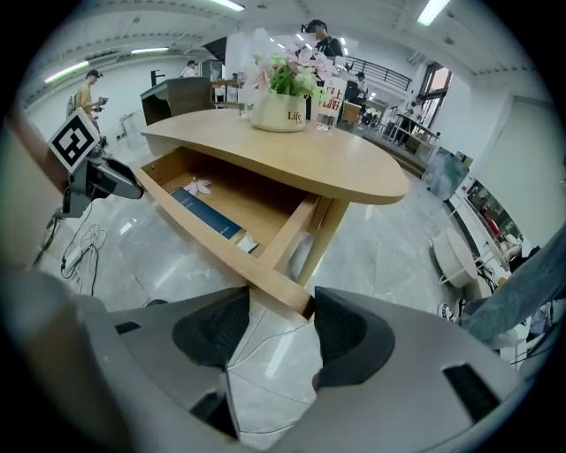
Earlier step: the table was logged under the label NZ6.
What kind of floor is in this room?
The floor is made of shiny, light grey tiles.
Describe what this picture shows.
A gripper is at the edge of an open wooden drawer in a table with a pot of flowers on top, in a large bright room with people in the background.
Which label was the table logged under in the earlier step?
The table was logged under the label NZ6.
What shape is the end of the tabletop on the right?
Rounded
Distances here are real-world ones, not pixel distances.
Work out how far pixel (381, 146) is from pixel (252, 126).
Approx. 311.0 cm.
Now find how far pixel (240, 150) is from the book at pixel (208, 215).
Approx. 9.3 cm.
Give me the range from the camera to pixel (381, 146).
Approx. 213.7 cm.
the depth at the book at pixel (208, 215)?
Approx. 13.9 cm.
